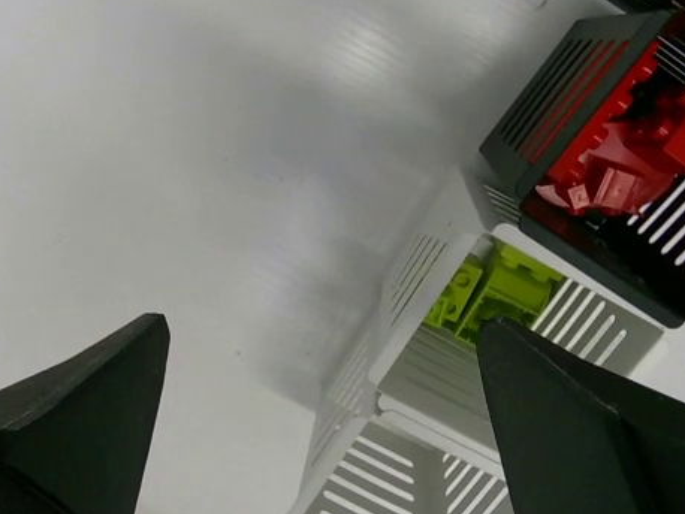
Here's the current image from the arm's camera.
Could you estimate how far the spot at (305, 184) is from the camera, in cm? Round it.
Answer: It's roughly 31 centimeters from the lens.
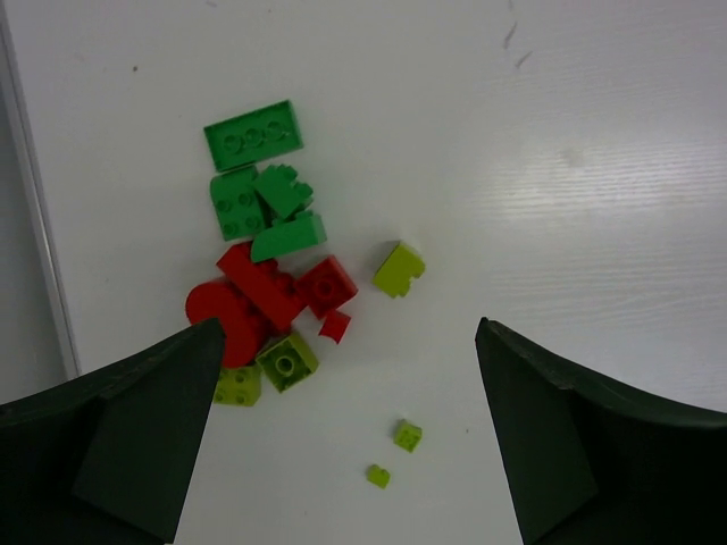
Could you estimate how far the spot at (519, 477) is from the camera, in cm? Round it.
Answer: It's roughly 11 centimeters from the lens.
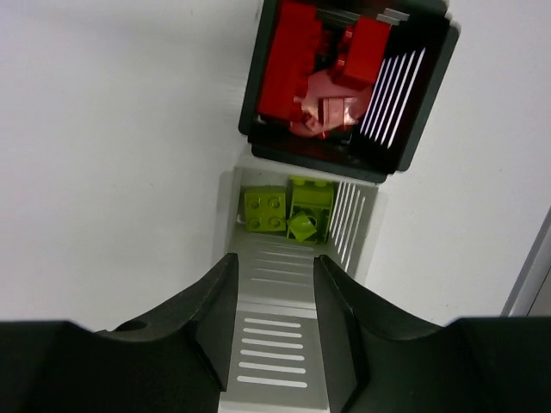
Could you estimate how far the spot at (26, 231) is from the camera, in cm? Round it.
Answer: It's roughly 29 centimeters from the lens.
